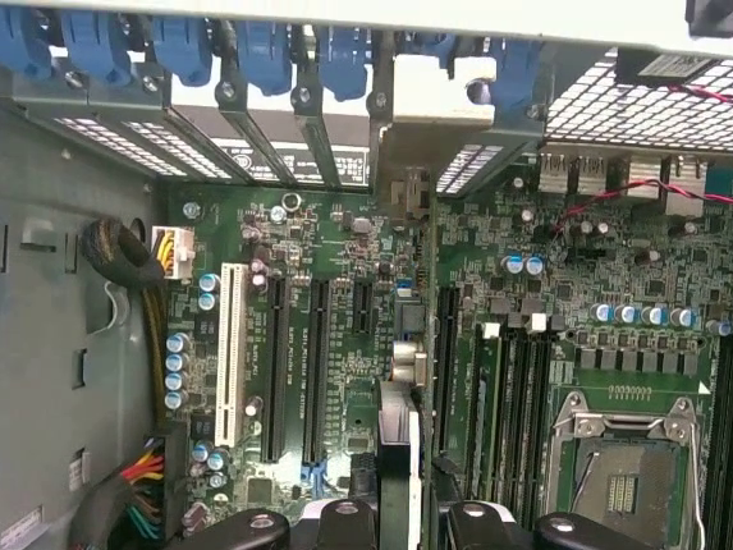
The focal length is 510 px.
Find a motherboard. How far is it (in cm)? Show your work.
Pixel: (555, 338)
Edge pixels: (172, 335), (720, 368)
Size in the image = √((720 - 172)² + (368 - 335)²) = 549 px
Actual size ≈ 27.1 cm
Distance from the camera = focal length · actual size / size in the image = 510 · 27.1 / 549 = 25.2 cm
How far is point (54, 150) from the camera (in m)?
0.16
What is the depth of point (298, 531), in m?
0.10
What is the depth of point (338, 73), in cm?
12.4
